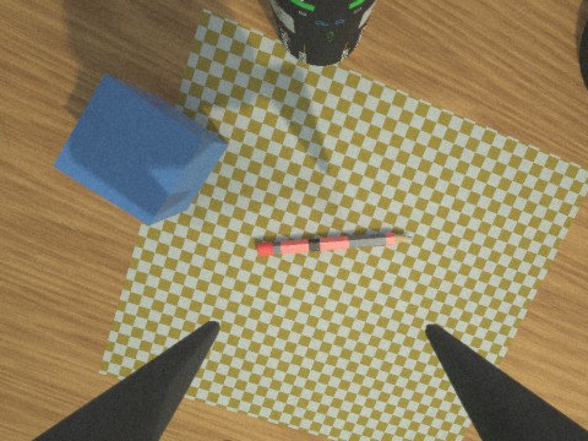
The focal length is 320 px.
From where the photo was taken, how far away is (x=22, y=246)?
0.232 metres

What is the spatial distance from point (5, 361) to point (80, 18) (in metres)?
0.234

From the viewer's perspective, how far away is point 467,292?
22.2cm

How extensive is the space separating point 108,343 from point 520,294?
0.970 ft

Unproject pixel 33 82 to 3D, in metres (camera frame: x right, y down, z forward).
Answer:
(-0.155, -0.083, 0.212)

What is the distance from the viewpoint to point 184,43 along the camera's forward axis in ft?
0.667

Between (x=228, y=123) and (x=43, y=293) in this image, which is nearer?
(x=228, y=123)

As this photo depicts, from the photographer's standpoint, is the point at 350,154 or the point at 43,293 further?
the point at 43,293

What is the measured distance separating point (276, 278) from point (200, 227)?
6.2cm

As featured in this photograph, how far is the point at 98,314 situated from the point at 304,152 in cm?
18.0

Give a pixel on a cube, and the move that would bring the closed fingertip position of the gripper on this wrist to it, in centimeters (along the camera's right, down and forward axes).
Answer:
(139, 152), offset (-8.6, -7.6, 3.4)

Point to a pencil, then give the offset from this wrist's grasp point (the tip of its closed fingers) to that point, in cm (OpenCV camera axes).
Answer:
(330, 244), offset (1.3, -2.8, 8.2)

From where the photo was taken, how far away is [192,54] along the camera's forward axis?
0.204 m

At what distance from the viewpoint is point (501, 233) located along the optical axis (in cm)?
21.3

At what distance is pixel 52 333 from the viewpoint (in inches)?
9.55

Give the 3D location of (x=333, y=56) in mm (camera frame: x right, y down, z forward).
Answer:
(23, -92, 181)

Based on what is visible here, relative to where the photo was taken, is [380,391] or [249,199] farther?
[380,391]

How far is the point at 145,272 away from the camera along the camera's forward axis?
23.1cm

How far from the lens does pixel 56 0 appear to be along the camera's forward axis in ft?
0.666
